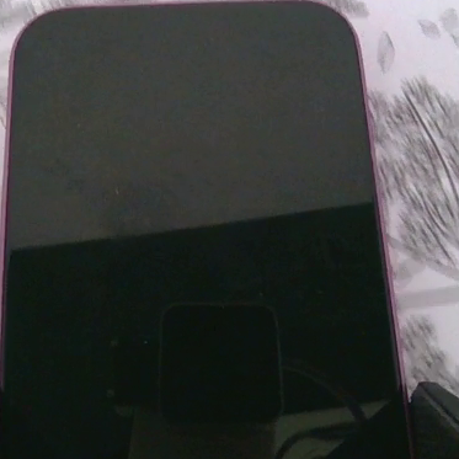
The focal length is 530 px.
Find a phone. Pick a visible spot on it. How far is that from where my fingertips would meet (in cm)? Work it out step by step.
Where the fingertips would meet: at (212, 420), depth ≈ 9.5 cm
Phone: at (201, 351), depth ≈ 8.8 cm
Ahead = object depth - fingertip depth = 8.8 - 9.5 = -0.7 cm
Right of the fingertips ≈ -0.2 cm
Down from the fingertips ≈ -1.4 cm
Straight-line distance = sqrt(ahead^2 + right^2 + down^2) = sqrt((-0.7)^2 + (-0.2)^2 + (-1.4)^2) = 1.6 cm
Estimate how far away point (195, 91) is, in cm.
10.0
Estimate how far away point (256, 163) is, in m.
0.097
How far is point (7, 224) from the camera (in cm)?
9.5
